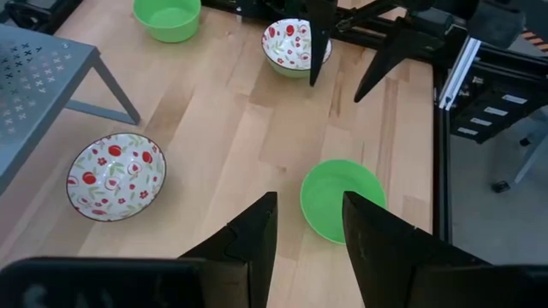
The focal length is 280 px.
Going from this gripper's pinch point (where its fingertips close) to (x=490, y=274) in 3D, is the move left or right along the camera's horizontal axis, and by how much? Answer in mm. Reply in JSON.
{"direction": "right", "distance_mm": 19}

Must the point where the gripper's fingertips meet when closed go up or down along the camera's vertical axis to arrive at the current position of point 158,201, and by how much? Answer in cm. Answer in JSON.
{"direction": "down", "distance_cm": 4.5}

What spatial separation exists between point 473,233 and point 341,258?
5.122 ft

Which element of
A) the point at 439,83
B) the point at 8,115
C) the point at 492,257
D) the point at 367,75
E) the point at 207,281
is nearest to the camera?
the point at 207,281

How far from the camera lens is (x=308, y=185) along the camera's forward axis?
412 mm

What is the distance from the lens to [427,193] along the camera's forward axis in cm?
44.8

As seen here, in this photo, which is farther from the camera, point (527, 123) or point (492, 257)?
point (527, 123)

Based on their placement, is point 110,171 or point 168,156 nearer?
point 110,171

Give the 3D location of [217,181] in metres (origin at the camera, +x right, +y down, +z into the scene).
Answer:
(-0.089, 0.037, 0.422)

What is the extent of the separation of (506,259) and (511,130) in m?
0.774

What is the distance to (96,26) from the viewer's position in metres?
0.531

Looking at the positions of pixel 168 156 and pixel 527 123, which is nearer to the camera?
pixel 168 156

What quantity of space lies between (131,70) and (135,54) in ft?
0.130

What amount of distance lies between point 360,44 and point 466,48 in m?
0.190

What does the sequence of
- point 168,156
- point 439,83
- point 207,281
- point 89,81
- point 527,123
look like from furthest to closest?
point 527,123
point 439,83
point 89,81
point 168,156
point 207,281

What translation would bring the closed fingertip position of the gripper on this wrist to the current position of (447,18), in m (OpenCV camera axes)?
(0.108, -0.115, 0.079)

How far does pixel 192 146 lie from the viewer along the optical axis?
1.452ft

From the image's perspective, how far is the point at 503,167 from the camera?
1481mm

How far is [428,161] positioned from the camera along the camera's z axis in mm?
475

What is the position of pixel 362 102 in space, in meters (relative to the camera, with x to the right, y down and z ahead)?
(0.161, -0.103, 0.515)

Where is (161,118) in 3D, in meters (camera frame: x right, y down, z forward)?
(-0.191, -0.065, 0.460)

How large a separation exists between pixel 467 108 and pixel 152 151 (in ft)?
2.193

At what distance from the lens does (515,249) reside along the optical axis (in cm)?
128.7

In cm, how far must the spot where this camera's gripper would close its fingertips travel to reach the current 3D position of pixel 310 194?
31.6

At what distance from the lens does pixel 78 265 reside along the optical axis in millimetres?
34

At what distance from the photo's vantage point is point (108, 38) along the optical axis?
1.712 feet

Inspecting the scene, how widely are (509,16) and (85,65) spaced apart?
383 mm
